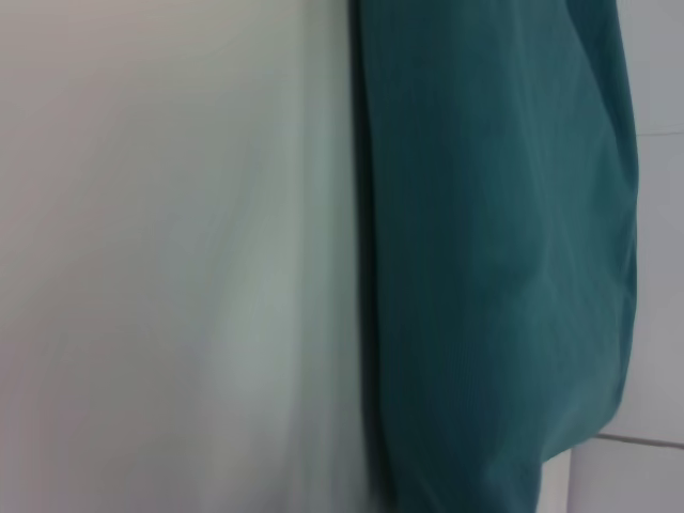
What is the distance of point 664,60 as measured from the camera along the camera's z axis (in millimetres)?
844

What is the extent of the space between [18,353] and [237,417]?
5.2cm

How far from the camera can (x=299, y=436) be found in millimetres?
149

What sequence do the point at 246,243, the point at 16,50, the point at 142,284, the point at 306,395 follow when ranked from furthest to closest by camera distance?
the point at 306,395 → the point at 246,243 → the point at 142,284 → the point at 16,50

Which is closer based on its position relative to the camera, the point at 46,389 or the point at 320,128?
the point at 46,389

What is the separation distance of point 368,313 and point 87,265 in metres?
0.099

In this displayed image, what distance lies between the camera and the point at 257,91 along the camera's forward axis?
13.1 centimetres

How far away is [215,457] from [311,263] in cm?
5.1

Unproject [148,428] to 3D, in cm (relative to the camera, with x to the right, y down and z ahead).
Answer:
(-3.0, 2.7, 10.5)

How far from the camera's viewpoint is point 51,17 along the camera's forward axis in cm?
8.7

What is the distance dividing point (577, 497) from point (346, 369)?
2.024 feet

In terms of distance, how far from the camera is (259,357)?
0.133 meters

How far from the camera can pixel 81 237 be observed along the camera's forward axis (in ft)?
0.304

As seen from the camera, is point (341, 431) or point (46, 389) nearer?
point (46, 389)

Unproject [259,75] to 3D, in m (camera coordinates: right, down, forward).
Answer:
(-0.015, -0.038, 0.132)

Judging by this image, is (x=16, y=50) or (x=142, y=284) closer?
(x=16, y=50)

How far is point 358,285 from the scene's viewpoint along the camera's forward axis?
175 millimetres

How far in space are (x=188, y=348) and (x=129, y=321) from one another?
0.015 m

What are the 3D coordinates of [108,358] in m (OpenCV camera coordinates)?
(-0.034, 0.014, 0.097)

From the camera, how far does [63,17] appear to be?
0.089 metres

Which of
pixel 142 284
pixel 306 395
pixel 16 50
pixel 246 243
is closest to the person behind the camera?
pixel 16 50

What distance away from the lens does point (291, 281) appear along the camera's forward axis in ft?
0.474

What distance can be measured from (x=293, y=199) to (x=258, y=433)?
5.1 cm
